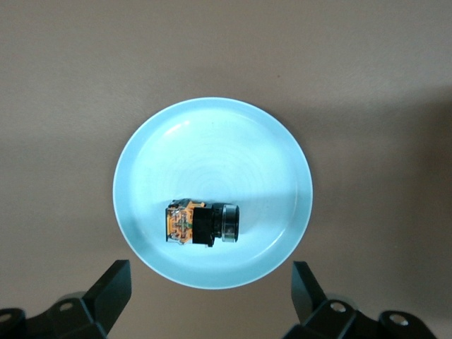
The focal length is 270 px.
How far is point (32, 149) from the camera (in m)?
0.265
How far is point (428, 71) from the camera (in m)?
0.251
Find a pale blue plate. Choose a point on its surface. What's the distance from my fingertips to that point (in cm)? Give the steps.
Where the fingertips would meet: pixel (211, 276), depth ≈ 16.4 cm
Pale blue plate: pixel (220, 150), depth ≈ 26.1 cm
Forward = object depth − fingertip depth = 26.1 − 16.4 = 9.7 cm
Right of the fingertips ≈ 0.3 cm
Down from the fingertips ≈ -8.4 cm
Distance = √(forward² + right² + down²) = √(9.7² + 0.3² + (-8.4)²) = 12.8 cm
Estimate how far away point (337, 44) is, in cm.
24.6
